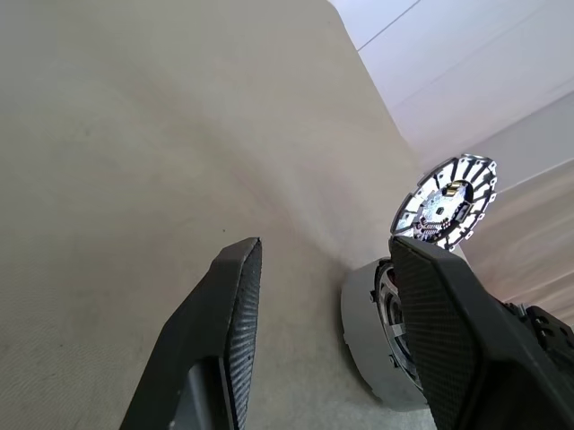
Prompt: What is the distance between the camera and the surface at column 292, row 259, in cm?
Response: 21.3 cm

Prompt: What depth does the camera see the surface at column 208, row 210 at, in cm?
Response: 17.6 cm

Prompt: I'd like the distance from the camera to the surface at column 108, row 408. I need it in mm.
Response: 101 mm

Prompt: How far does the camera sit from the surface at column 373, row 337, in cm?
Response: 19.5 cm

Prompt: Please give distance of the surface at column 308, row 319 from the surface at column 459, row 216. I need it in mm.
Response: 106 mm

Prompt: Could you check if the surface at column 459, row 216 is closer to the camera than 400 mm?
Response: yes

